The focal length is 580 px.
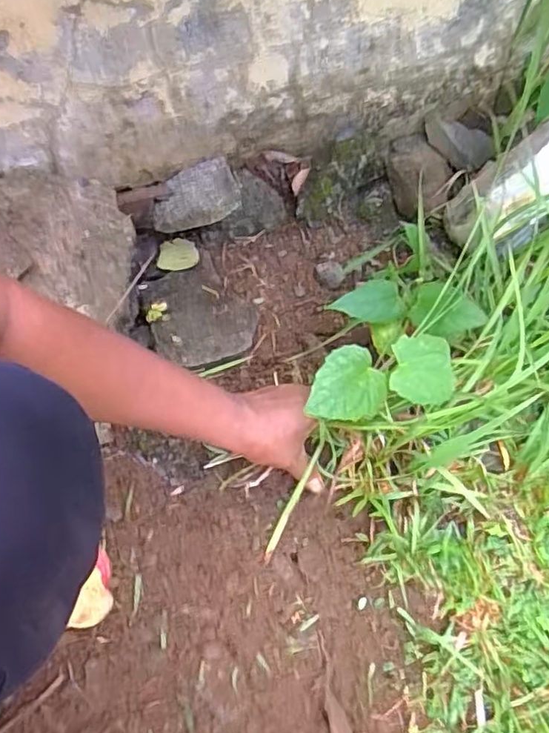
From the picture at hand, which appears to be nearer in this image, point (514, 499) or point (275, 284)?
point (514, 499)

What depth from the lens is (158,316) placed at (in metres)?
0.619

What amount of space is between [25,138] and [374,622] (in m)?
0.585

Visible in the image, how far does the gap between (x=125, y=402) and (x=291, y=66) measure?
414mm

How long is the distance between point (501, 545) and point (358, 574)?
5.66 inches

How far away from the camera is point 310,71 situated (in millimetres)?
624

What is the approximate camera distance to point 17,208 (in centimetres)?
58.6

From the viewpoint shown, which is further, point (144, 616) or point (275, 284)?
point (275, 284)

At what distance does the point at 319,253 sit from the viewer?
0.696m

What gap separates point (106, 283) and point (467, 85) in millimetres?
508

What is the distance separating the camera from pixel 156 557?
0.561m

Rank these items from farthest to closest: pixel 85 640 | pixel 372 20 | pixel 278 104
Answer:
1. pixel 278 104
2. pixel 372 20
3. pixel 85 640

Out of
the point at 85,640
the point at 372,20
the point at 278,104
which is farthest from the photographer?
the point at 278,104

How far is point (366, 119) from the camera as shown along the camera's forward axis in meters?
0.717

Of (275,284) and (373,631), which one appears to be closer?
(373,631)

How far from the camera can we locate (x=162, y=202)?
65.6 centimetres

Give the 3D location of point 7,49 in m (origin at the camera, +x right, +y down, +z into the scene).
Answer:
(-0.229, -0.272, 0.489)

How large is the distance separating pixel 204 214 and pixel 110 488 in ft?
0.979

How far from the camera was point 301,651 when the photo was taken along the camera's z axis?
1.796 ft

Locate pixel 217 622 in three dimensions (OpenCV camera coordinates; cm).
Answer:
(-5.3, 23.6, 54.4)

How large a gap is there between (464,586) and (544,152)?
1.406 feet

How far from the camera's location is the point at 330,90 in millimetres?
657

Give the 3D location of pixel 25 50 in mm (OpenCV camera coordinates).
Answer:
(-216, -274, 495)
